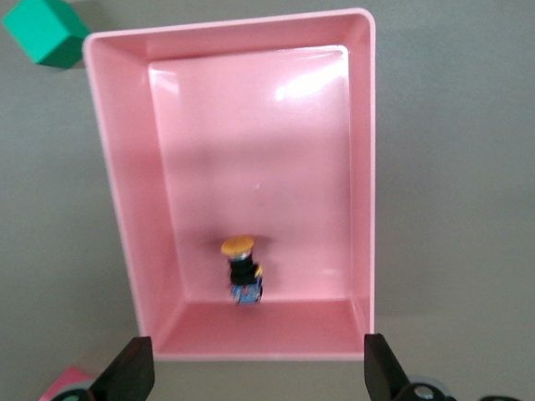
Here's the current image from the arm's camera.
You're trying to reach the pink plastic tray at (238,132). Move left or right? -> For the pink plastic tray at (238,132), it's left.
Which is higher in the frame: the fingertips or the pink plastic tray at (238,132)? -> In the frame, the pink plastic tray at (238,132) appears higher than the fingertips.
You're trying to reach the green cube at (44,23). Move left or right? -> For the green cube at (44,23), it's left.
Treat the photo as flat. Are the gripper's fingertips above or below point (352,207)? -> In the photo, the gripper's fingertips are below point (352,207).
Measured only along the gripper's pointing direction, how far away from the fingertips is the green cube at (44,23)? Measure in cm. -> 20.9 cm from the fingertips.
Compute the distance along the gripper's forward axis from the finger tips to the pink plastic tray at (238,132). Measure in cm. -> 25.9 cm more.
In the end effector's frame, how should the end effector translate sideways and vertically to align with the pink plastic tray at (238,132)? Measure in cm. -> Move 3.7 cm to the left and 11.9 cm up.
